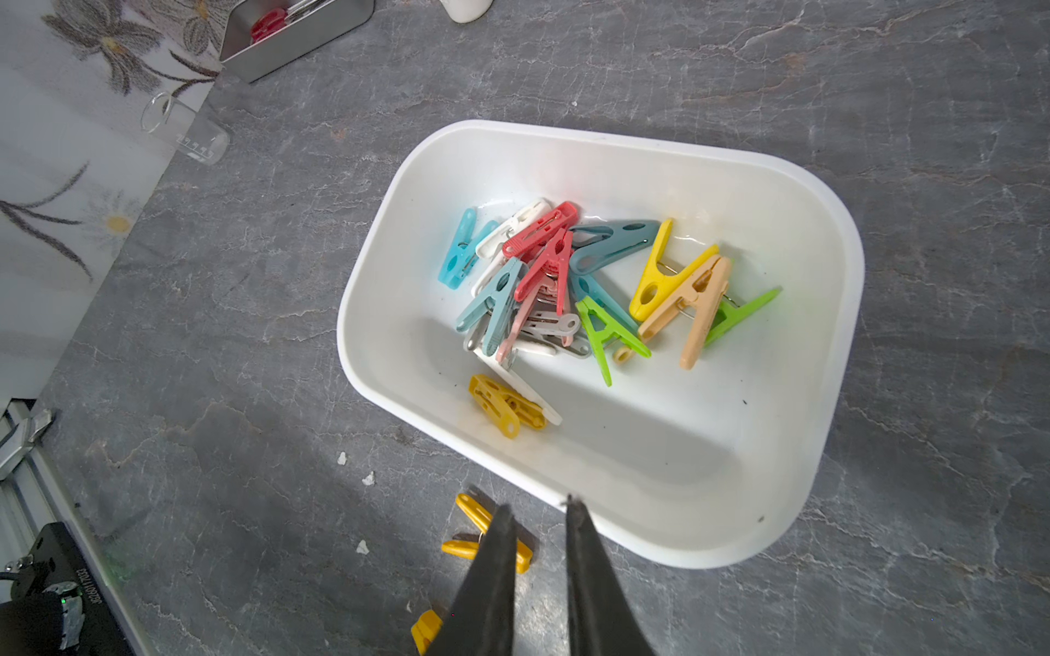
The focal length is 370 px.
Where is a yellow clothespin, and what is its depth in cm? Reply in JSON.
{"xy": [457, 548], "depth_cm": 22.4}
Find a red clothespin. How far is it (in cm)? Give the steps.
Position in the image: (563, 217)
Edge pixels: (508, 257), (575, 207)
Size in pixels = sqrt((575 - 508)^2 + (257 - 207)^2) = 84 px
Actual size: about 5.8 cm
Distance from the camera = focal length * actual size / size in pixels = 370 * 5.8 / 84 = 25.5 cm
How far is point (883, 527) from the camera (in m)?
0.168
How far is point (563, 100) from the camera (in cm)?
29.0
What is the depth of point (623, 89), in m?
0.273
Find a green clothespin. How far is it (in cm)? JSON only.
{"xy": [614, 331], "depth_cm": 21.0}
